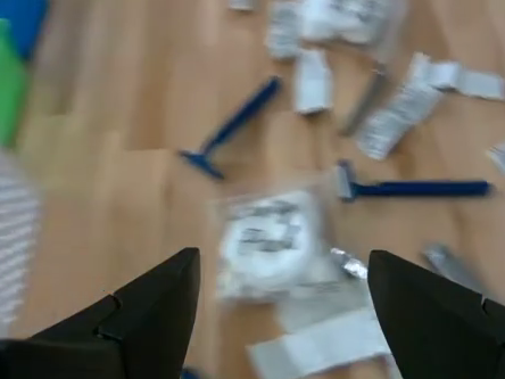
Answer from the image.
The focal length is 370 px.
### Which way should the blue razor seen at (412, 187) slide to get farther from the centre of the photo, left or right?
right

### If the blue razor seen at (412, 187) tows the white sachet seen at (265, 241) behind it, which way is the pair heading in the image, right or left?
right

